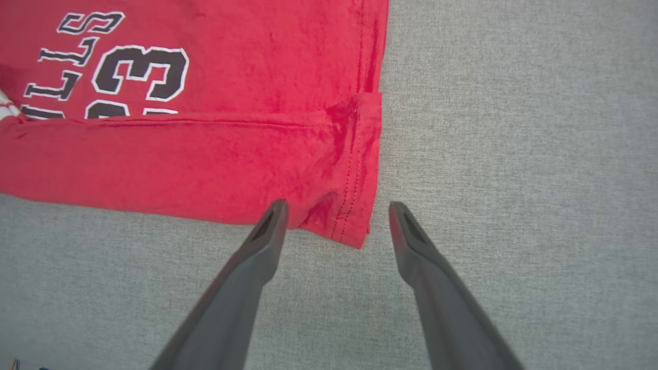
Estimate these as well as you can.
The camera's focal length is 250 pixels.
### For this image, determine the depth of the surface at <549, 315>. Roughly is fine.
It's 139mm away.

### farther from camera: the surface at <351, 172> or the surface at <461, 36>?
The surface at <461, 36>, I'd say.

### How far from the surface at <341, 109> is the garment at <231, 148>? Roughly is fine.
Straight line: 76mm.

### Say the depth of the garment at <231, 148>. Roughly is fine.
It's 164mm away.

